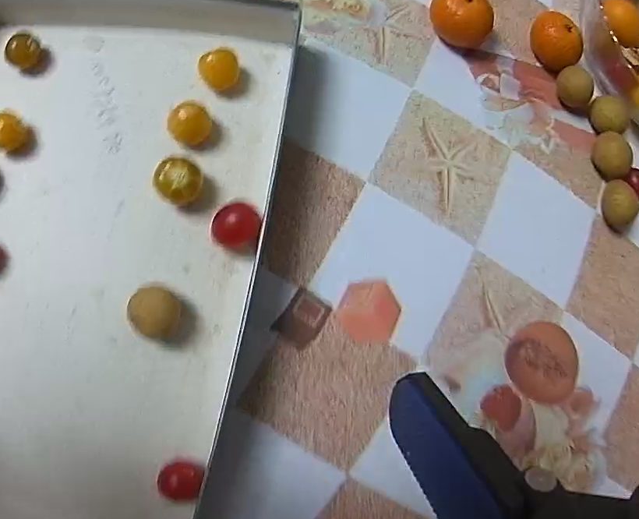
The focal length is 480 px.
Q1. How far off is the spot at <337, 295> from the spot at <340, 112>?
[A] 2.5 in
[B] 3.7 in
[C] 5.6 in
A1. [B]

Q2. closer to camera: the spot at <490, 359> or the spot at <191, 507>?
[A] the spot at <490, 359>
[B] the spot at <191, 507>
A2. [B]

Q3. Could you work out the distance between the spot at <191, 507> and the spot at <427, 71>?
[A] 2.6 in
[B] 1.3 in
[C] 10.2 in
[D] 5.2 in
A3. [C]

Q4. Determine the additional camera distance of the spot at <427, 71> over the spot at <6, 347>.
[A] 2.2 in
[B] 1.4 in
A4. [A]

